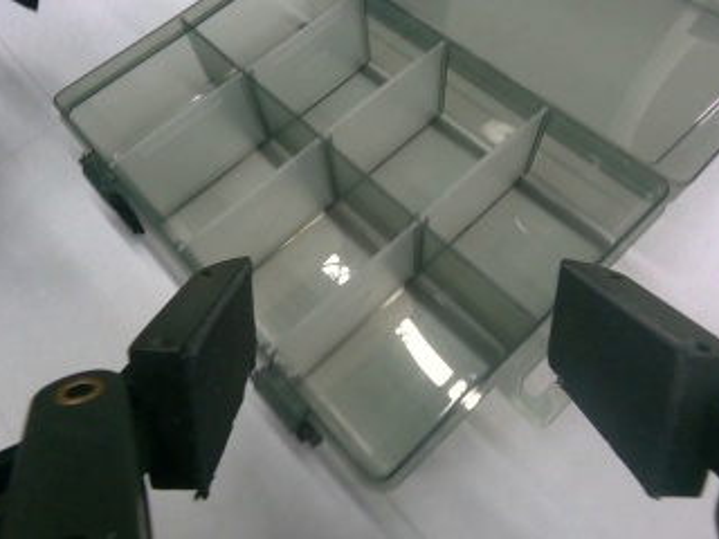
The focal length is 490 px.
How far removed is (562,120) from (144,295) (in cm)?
17.5

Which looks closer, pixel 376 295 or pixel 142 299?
pixel 376 295

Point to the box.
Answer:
(378, 178)

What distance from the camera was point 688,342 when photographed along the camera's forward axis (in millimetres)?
66

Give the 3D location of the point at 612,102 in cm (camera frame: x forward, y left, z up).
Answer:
(21.8, -11.3, 7.5)

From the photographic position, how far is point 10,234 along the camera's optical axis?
223 millimetres

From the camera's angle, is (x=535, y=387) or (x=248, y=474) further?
(x=248, y=474)

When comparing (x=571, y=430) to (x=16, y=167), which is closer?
(x=571, y=430)

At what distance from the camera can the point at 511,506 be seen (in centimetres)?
15.7

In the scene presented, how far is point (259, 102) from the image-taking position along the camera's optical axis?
0.201 meters

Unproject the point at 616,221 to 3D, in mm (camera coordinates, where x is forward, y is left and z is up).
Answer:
(193, -102, 19)

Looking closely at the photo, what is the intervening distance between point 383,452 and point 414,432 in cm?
1.3

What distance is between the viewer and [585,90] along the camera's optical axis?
8.71 inches

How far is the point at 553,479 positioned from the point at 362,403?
0.068 meters

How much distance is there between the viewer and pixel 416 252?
17.1 centimetres

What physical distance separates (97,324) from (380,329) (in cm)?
11.7

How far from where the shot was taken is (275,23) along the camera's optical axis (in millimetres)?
261

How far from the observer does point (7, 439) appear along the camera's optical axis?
0.604ft
